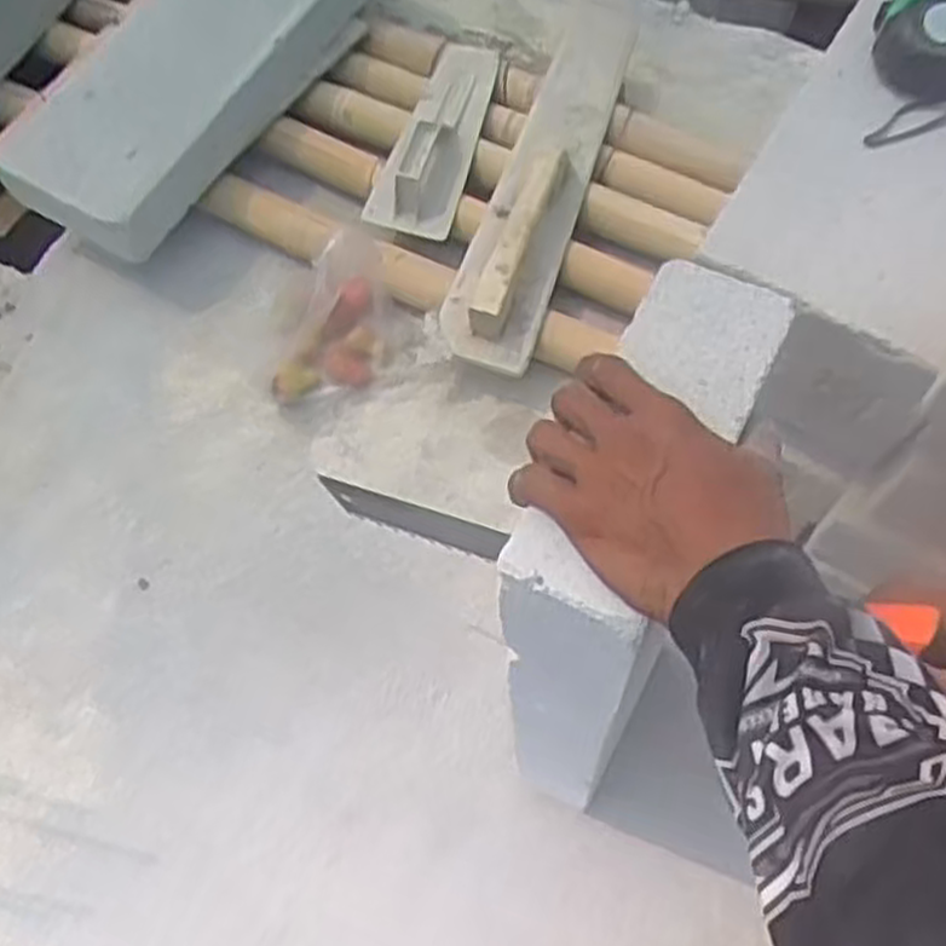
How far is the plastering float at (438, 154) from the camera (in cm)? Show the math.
Edge pixels: (463, 45), (402, 232)
Actual size ≈ 25.6 cm
Size in pixels = √((463 − 402)² + (232 − 45)²) = 197 px
Focal length ≈ 960 px
Depth = focal length × actual size ÷ size in pixels = 960 × 25.6 ÷ 197 = 124.8 cm
